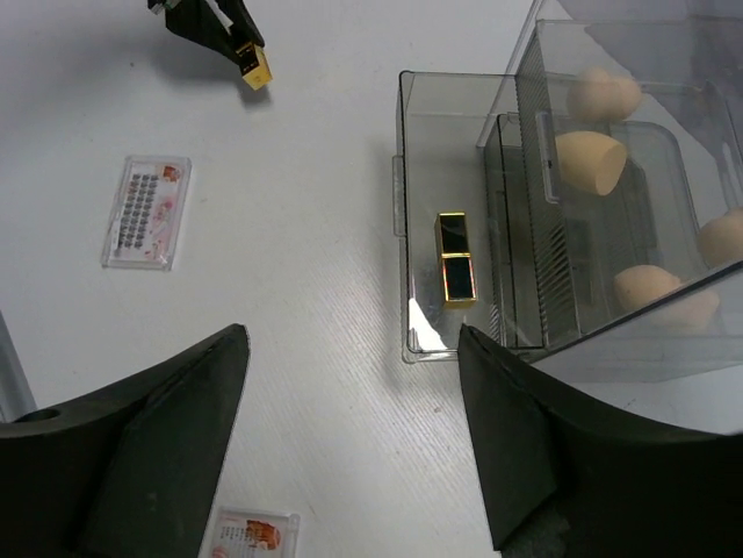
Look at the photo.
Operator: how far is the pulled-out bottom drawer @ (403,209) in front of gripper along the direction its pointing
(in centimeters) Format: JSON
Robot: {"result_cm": 20.2}
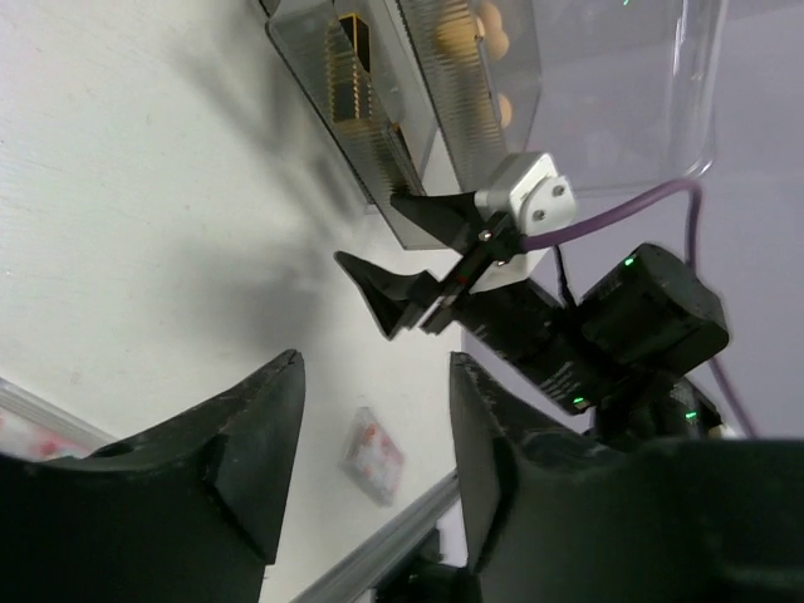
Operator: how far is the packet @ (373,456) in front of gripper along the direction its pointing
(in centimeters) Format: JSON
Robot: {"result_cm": 13.0}
